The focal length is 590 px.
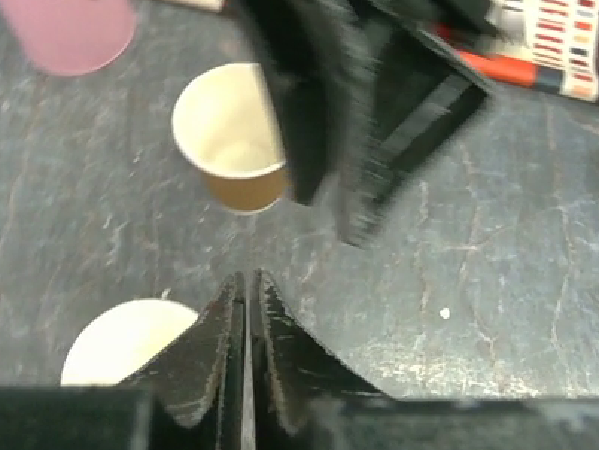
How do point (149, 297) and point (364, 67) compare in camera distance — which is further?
point (149, 297)

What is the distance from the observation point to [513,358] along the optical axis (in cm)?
42.1

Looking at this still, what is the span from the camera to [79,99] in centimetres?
49.0

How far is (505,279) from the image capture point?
443mm

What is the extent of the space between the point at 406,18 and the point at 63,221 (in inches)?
13.86

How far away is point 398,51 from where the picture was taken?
0.645 ft

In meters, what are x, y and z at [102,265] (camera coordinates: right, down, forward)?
(-0.150, 0.031, 0.434)

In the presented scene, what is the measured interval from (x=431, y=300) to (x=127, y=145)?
270mm

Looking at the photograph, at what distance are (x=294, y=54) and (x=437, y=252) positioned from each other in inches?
10.17

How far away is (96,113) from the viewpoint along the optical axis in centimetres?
48.6

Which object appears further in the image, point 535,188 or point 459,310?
point 535,188

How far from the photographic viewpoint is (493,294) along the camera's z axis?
1.438ft

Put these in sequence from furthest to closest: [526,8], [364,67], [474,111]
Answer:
[526,8], [474,111], [364,67]

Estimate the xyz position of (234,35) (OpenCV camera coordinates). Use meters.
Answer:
(-0.059, -0.172, 0.522)

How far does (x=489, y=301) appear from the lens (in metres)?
0.436

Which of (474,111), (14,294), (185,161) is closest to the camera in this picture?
(474,111)

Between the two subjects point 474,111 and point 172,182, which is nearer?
point 474,111

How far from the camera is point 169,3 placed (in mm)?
533

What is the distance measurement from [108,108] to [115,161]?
54 millimetres

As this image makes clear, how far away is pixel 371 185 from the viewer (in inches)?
8.68

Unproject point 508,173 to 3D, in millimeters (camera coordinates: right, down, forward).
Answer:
(166, -41, 477)

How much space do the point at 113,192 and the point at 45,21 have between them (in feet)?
0.476

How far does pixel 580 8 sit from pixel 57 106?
474 millimetres
